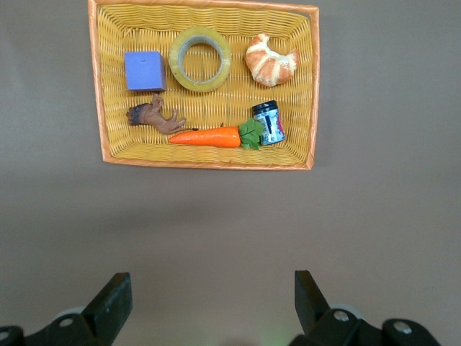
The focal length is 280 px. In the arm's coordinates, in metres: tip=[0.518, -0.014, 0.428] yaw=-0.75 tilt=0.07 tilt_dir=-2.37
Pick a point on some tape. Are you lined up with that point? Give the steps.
Tape: pixel (196, 35)
Spot straight below the gripper: (225, 166)
Error right in the picture ≈ -0.047 m
Error up in the picture ≈ 0.240 m
Picture right, in the arm's axes = (cos(yaw), sin(yaw)) = (cos(-0.75), sin(-0.75)) = (0.732, -0.682)
Picture up, in the arm's axes = (-sin(yaw), cos(yaw)) = (0.682, 0.732)
Move = error right · picture right + error up · picture up = -0.047 · (0.732, -0.682) + 0.240 · (0.682, 0.732) = (0.129, 0.208) m
Target = tip + move = (0.518, -0.014) + (0.129, 0.208) = (0.647, 0.194) m
Distance to move = √(0.129² + 0.208²) = 0.245 m
Lined up (within 0.02 m)? 0.245 ≥ 0.02, so no
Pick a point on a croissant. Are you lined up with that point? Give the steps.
Croissant: pixel (272, 68)
Spot straight below the gripper: (225, 166)
Error right in the picture ≈ 0.089 m
Error up in the picture ≈ 0.184 m
Picture right, in the arm's axes = (cos(yaw), sin(yaw)) = (cos(-0.75), sin(-0.75)) = (0.732, -0.682)
Picture up, in the arm's axes = (-sin(yaw), cos(yaw)) = (0.682, 0.732)
Move = error right · picture right + error up · picture up = 0.089 · (0.732, -0.682) + 0.184 · (0.682, 0.732) = (0.191, 0.074) m
Target = tip + move = (0.518, -0.014) + (0.191, 0.074) = (0.709, 0.060) m
Distance to move = √(0.191² + 0.074²) = 0.205 m
Lined up (within 0.02 m)? 0.205 ≥ 0.02, so no
